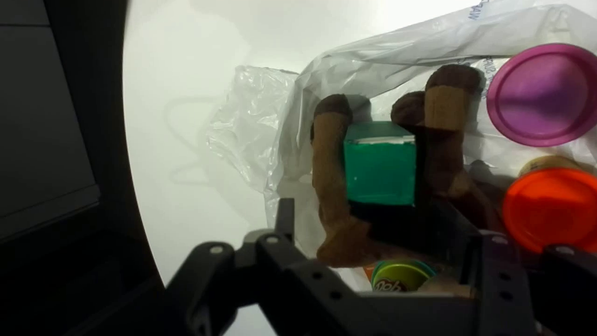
Query: Estimate the camera's range to the spot at (x=327, y=134). (in centimetres)
Result: 23.6 cm
Query: which is nearer, the spot at (x=541, y=223) or the spot at (x=280, y=93)
Result: the spot at (x=541, y=223)
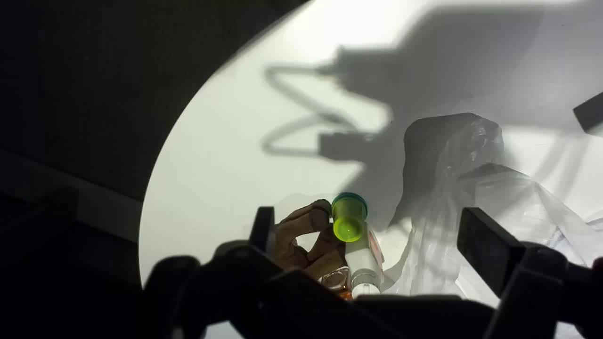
Query: Estimate the camera's range to the spot at (x=541, y=291). (in centimetres)
Result: 8.9 cm
Query: which is nearer, the spot at (x=302, y=115) or the spot at (x=86, y=173)
Result: the spot at (x=302, y=115)
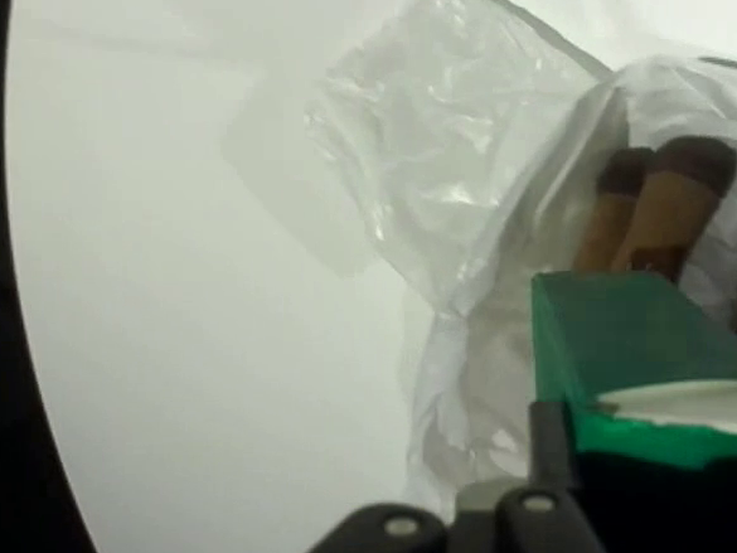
Query: Estimate the camera's range to the spot at (x=456, y=456). (in centimetres)
Result: 34.7 cm
Query: which is nearer, the spot at (x=369, y=130) or the spot at (x=238, y=415)
Result: the spot at (x=369, y=130)
